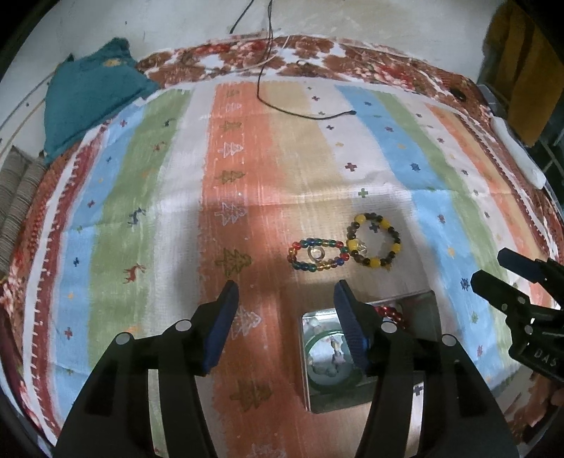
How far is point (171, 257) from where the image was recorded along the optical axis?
234 millimetres

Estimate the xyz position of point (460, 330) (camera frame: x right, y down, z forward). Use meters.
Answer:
(0.244, 0.137, 0.206)

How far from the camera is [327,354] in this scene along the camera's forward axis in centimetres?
19.8

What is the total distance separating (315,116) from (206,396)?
480 millimetres

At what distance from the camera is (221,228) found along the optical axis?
0.848 ft

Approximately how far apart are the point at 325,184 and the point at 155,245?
248mm

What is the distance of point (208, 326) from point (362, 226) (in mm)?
246

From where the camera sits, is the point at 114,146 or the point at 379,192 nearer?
the point at 379,192

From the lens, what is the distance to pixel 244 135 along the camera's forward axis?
1.138ft

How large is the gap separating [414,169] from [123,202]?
503mm

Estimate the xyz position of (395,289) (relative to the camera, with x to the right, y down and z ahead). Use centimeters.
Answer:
(13.7, 7.1, 23.9)

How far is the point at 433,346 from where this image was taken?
0.203 ft

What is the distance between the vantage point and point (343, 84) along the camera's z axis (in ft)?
1.623

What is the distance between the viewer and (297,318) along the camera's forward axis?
0.713 feet

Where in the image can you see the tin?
[310,388]

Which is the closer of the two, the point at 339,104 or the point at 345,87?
the point at 339,104

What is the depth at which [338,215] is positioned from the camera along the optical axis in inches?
11.15

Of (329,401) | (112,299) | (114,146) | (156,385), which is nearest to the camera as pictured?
(329,401)
